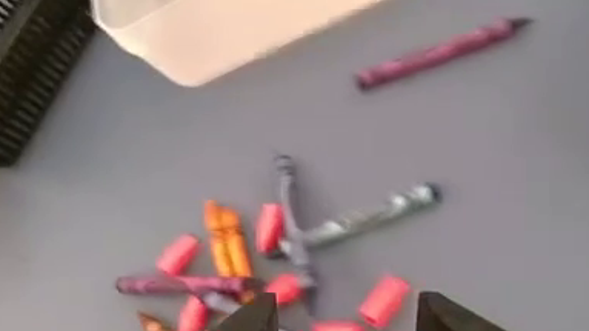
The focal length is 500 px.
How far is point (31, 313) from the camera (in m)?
0.30
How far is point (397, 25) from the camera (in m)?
0.28
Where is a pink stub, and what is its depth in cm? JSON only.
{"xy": [383, 300], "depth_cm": 22.8}
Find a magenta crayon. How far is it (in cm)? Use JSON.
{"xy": [499, 31], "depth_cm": 25.6}
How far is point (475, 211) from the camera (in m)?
0.24
